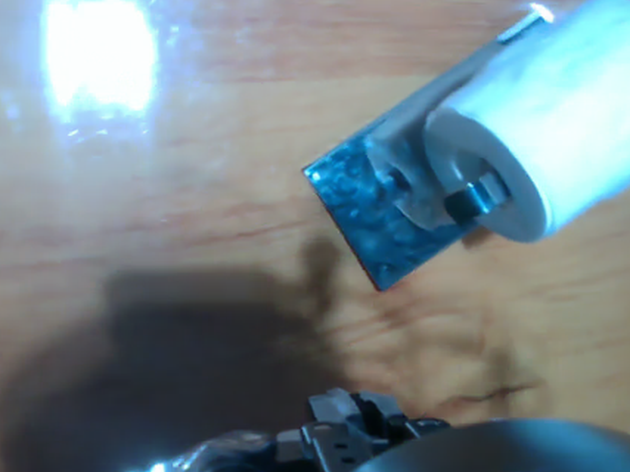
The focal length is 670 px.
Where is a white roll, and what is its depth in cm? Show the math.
Pixel: (574, 111)
Edges: (524, 39), (618, 191)
Apparent size = √((618 - 524)² + (191 - 39)²) = 179 px
Physical size ≈ 9.3 cm
Depth = focal length × physical size / apparent size = 670 × 9.3 / 179 = 34.8 cm
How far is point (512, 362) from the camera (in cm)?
46.4
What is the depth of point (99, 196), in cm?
39.9
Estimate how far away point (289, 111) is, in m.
0.41
